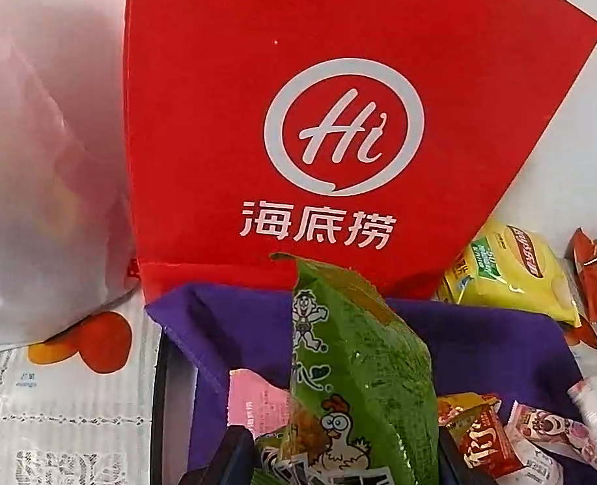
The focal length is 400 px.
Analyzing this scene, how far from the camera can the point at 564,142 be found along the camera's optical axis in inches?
13.55

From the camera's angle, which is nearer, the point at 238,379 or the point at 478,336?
the point at 238,379

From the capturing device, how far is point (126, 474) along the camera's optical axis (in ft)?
0.628

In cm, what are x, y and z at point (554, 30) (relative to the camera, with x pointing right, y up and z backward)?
(12.4, 12.0, -15.6)

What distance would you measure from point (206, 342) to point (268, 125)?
130 mm

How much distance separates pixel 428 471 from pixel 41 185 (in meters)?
0.226

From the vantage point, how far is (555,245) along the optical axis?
46.1cm

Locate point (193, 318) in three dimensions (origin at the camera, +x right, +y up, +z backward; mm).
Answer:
(-65, -45, -238)

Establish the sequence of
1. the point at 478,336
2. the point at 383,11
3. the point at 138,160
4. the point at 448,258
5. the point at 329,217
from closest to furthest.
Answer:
the point at 383,11, the point at 138,160, the point at 329,217, the point at 448,258, the point at 478,336

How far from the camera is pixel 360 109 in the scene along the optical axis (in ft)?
0.646

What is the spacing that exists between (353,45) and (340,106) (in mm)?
34

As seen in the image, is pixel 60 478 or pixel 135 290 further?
pixel 135 290

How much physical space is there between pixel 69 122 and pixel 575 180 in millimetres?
489

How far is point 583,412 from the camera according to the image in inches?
6.80

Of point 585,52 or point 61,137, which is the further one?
point 61,137

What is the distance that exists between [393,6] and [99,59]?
0.201m

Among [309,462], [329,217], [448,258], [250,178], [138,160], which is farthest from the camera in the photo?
[448,258]

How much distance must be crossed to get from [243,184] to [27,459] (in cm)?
21.3

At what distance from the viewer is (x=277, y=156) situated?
213 mm

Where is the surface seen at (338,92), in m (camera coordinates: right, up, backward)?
(0.018, 0.075, -0.189)

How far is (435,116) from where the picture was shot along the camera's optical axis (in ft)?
0.656

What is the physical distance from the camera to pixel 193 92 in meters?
0.179

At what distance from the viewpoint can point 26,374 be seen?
221 mm
